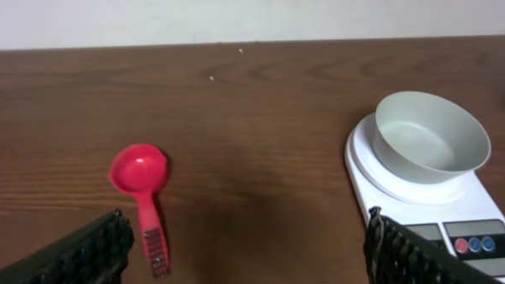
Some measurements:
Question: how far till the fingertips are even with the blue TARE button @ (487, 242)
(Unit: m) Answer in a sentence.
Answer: Depth-wise, along the approach, the blue TARE button @ (487, 242) lies in front of the fingers by 0.137 m.

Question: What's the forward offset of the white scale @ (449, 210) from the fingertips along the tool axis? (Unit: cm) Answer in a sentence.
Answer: Along the gripper's pointing direction, the white scale @ (449, 210) lies ahead of the fingertips by 16.6 cm.

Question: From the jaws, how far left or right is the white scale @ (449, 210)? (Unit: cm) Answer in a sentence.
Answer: Lining my fingers up with the white scale @ (449, 210) takes a sideways move of 22.4 cm to the right.

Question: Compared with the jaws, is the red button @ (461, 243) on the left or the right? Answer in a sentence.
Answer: The red button @ (461, 243) is positioned to the gripper's right.

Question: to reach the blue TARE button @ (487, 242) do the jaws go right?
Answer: Yes

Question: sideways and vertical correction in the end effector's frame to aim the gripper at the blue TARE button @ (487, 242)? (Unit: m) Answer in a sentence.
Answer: To line the gripper up with the blue TARE button @ (487, 242) in its own frame, it should move 0.250 m to the right and 0.157 m down.

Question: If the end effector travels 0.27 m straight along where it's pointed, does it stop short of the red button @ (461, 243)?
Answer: No

